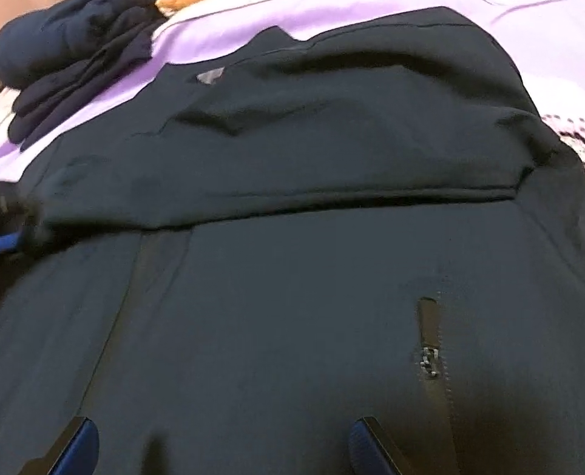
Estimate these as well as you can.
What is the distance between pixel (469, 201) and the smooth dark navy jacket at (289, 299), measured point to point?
4.0 in.
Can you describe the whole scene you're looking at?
A large dark garment with a small zipper is spread out and partly folded over itself, filling most of the view. Behind it are a pale purple and white surface and another folded dark cloth at the upper left. Parts of the gripper show at the bottom edge.
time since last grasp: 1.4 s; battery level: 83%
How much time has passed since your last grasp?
1.4 seconds
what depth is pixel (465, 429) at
4.0 in.
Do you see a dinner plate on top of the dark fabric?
No, there is no dinner plate on the dark fabric.
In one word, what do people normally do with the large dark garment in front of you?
Wear
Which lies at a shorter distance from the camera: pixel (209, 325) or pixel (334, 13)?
Pixel (209, 325).
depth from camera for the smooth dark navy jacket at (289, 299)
6.1 in.
